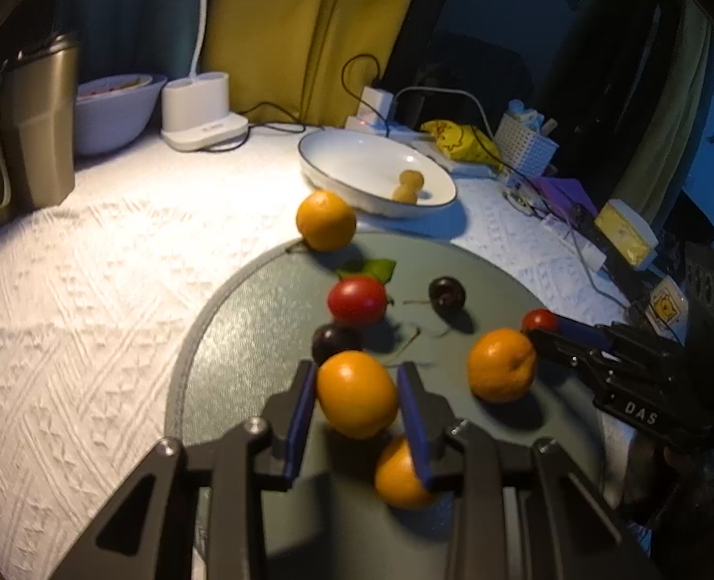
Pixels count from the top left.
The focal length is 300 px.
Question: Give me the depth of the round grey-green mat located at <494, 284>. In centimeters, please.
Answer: ~25.1cm

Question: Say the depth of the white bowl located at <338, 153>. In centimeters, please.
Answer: ~33.1cm

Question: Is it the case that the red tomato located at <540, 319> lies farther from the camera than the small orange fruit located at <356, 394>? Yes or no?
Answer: Yes

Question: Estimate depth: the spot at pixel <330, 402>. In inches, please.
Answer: ~4.2in

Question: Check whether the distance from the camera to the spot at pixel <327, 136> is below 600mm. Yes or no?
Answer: Yes

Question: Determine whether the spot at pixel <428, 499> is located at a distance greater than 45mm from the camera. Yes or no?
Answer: Yes

